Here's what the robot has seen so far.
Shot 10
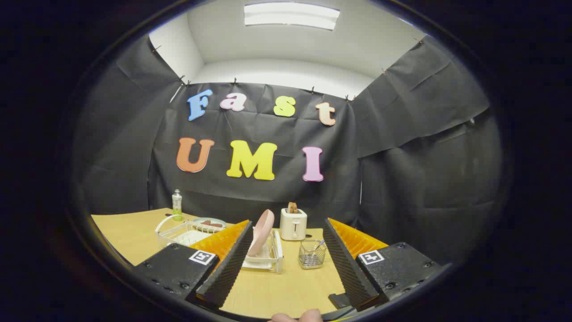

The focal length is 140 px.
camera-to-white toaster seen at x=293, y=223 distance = 25.2 inches
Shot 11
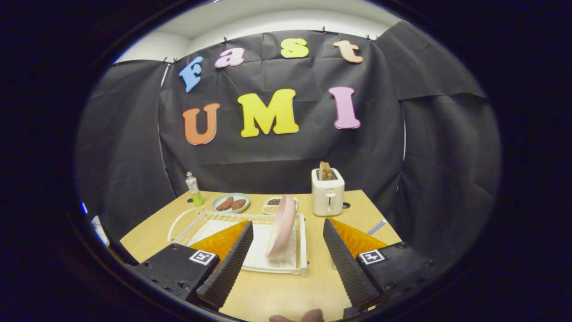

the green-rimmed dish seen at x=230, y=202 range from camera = 26.8 inches
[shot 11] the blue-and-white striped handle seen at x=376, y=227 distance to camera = 10.2 inches
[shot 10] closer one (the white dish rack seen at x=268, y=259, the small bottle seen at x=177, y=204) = the white dish rack
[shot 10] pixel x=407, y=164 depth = 25.1 inches
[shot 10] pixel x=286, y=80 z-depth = 54.2 inches
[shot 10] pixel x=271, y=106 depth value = 44.7 inches
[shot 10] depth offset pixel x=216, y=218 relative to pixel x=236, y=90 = -8.9 inches
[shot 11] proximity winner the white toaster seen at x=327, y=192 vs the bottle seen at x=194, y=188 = the white toaster
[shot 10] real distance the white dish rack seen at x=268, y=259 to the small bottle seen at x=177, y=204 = 25.2 inches
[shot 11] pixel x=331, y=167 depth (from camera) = 34.3 inches
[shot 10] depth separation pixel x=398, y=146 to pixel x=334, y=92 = 24.7 inches
